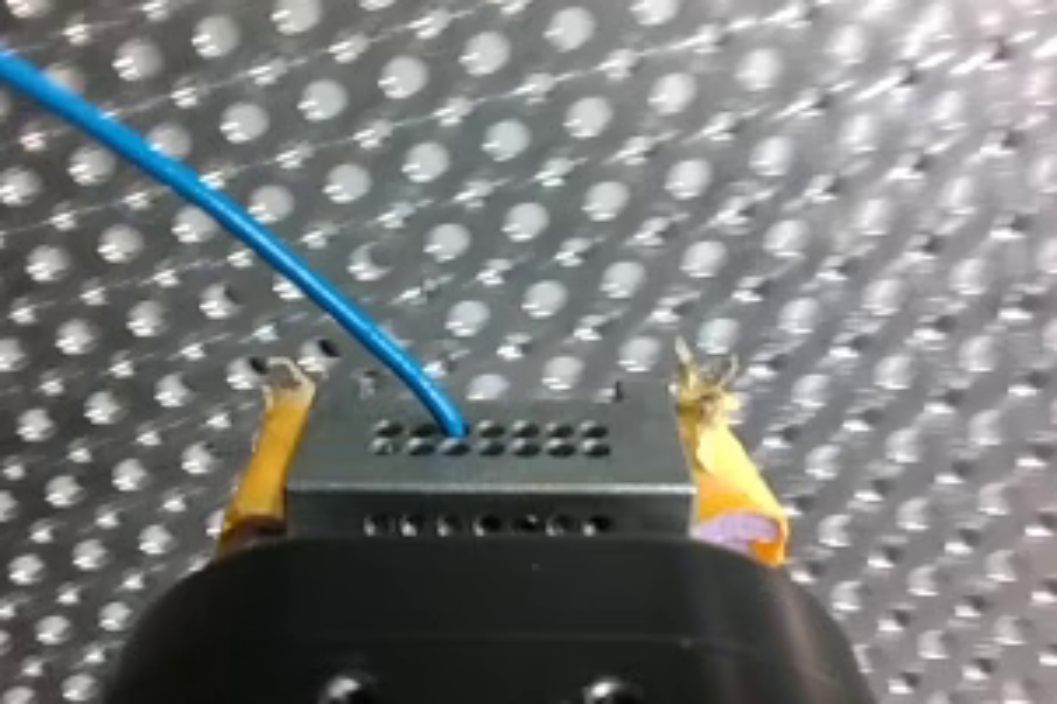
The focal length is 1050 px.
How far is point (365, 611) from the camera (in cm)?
8.2
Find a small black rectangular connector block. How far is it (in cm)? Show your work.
Pixel: (565, 467)
Opposite edges: (295, 458), (684, 458)
Size in the image = 684 - 295 = 389 px
Actual size ~ 4.1 cm
Depth = focal length * actual size / size in the image = 1050 * 4.1 / 389 = 11.1 cm
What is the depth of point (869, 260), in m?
0.266
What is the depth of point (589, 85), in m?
0.256
